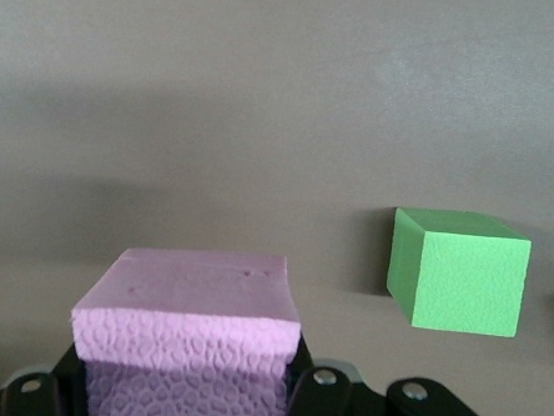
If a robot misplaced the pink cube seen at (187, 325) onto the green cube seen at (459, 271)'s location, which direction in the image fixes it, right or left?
Left.
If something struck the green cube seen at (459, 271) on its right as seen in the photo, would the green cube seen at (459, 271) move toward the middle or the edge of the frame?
The middle.
